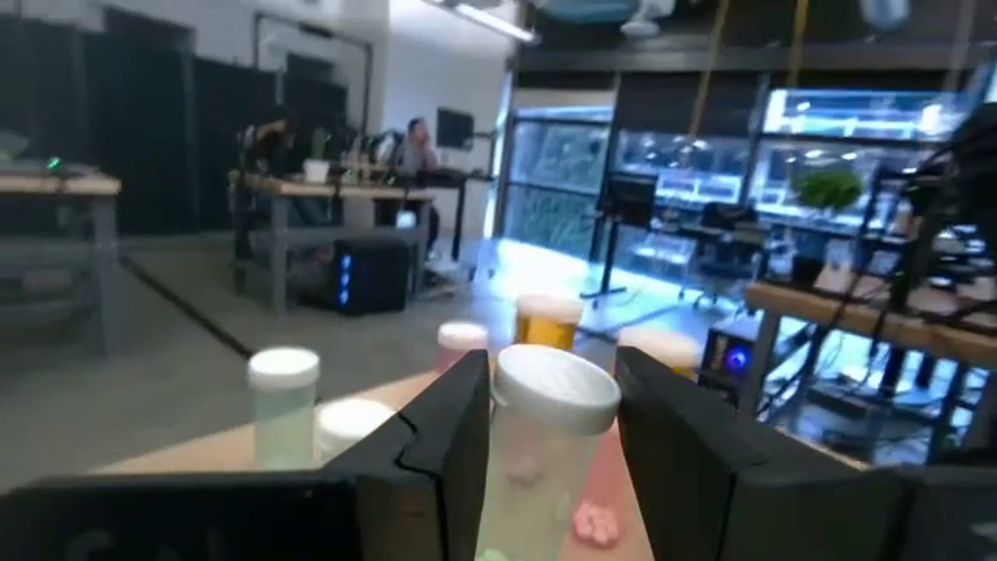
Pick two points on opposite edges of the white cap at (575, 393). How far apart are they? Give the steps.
Physical span ~ 2.5 cm
Edge pixels: (497, 366), (618, 409)
Span in pixels = sqrt((618 - 497)**2 + (409 - 366)**2) = 128 px
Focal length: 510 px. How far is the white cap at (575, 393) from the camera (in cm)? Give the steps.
Distance = focal length * physical span / span in pixels = 510 * 2.5 / 128 = 10.0 cm
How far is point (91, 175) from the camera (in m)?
2.144
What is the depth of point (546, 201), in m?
5.028
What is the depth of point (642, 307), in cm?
402.4
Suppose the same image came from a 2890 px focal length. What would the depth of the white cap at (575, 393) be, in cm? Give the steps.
Distance = focal length * physical span / span in pixels = 2890 * 2.5 / 128 = 56.4 cm
